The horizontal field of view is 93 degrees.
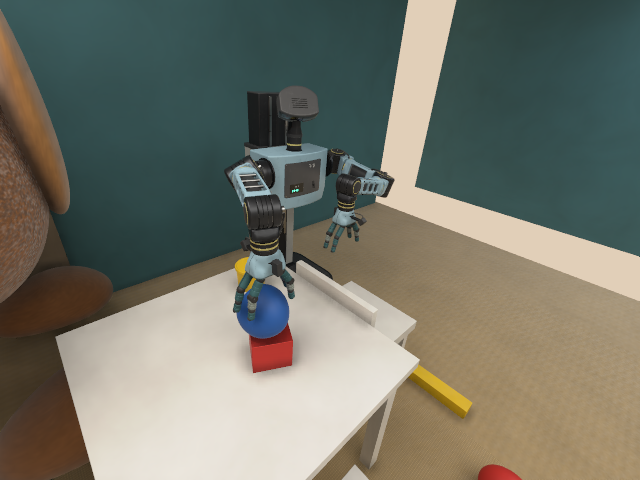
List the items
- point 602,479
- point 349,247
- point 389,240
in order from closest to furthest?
point 602,479 < point 349,247 < point 389,240

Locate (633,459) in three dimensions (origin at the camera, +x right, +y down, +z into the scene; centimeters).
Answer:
(117.7, 82.4, 114.3)

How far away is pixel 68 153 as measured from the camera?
1.389 m

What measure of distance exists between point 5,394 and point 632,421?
100.59 inches

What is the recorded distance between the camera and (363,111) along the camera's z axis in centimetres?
266.3

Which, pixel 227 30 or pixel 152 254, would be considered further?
pixel 152 254

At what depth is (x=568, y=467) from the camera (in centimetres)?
110.3

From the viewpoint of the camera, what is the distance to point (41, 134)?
694 mm

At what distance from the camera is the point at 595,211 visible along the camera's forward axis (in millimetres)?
2771

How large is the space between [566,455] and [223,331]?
1343 mm

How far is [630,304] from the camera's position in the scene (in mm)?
2014

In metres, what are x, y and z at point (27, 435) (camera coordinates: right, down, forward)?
(-0.780, 0.521, 0.812)

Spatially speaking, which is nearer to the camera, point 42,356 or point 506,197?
point 42,356

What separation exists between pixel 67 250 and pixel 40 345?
453 mm

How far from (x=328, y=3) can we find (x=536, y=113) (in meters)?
2.197

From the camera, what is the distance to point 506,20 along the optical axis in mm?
2840

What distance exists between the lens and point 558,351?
160.0cm

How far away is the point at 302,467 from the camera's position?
58.5 centimetres

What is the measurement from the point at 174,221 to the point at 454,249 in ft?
6.963

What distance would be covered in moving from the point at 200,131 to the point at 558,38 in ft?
10.118

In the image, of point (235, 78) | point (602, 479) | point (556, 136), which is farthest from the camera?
point (556, 136)

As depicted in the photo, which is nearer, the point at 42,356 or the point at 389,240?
the point at 42,356

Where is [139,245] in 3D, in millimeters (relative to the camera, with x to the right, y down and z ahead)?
(-1048, 32, 1768)
